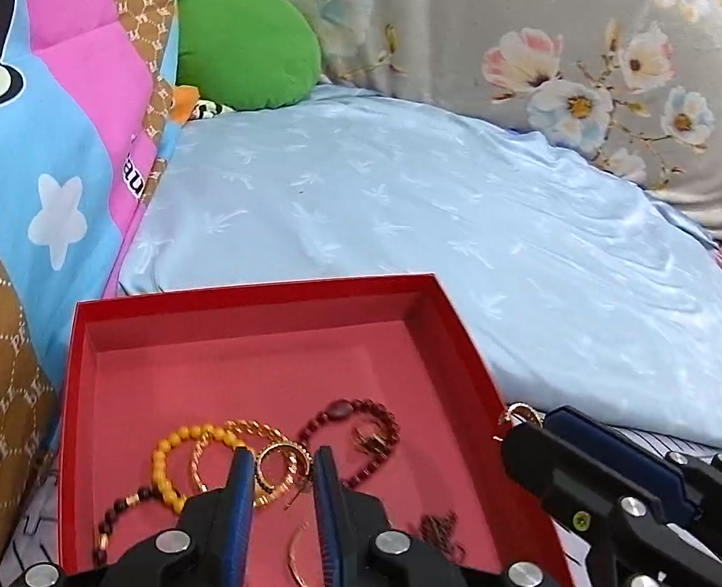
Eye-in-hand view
Input: closest to cam between point (379, 261) and the green cushion seen at (247, 49)? Answer in JSON.
Output: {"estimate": "point (379, 261)"}
Input: Seen from the camera, which is farther off, point (166, 491) or the light blue pillow seen at (422, 226)? Answer in JSON.
Output: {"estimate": "light blue pillow seen at (422, 226)"}
Input: How far back from the lens is point (9, 389)? In cm, please. Answer in JSON.
Output: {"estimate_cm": 17.3}
Input: Estimate the camera's range to the shallow red box seen at (254, 297). In cm, please. Answer in JSON.
Output: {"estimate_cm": 26.8}
